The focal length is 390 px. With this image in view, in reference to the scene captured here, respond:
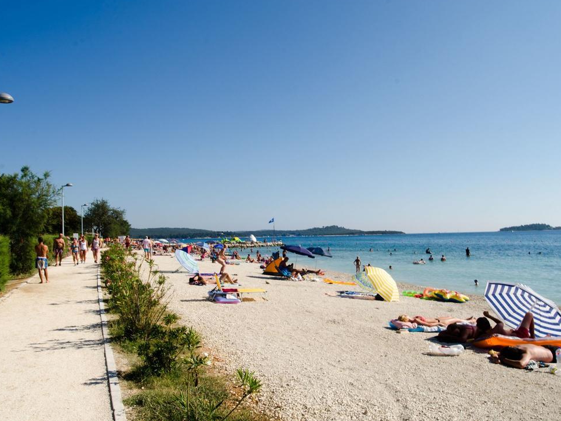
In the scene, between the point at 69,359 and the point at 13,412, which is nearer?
the point at 13,412

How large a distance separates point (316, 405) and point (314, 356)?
6.51 ft

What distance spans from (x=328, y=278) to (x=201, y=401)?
18.9 meters

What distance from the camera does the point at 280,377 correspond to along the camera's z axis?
5.25 m

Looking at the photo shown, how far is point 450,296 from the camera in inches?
568

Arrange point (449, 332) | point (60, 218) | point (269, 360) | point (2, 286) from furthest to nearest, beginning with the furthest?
point (60, 218)
point (2, 286)
point (449, 332)
point (269, 360)

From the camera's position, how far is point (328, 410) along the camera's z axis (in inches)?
168

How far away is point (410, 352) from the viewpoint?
6890mm

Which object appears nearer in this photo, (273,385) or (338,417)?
(338,417)

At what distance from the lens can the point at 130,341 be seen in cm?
623

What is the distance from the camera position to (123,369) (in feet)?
16.6

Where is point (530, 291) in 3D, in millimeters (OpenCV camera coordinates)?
(5222, 1694, 8104)

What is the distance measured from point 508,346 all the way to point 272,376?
4.40 meters

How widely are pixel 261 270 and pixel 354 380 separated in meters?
19.2

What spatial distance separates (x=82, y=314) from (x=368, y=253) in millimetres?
46993

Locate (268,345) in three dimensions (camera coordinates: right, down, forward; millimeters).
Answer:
(-211, 2419, 6911)

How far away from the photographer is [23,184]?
1458cm

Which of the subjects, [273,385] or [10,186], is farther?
[10,186]

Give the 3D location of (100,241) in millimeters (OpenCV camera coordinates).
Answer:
(-19720, 3429, 42618)

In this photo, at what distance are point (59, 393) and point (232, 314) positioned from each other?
5.69 meters

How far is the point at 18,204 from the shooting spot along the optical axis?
47.2 ft

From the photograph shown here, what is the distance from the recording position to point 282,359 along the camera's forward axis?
6119 millimetres

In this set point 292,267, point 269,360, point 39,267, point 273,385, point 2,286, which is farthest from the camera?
point 292,267
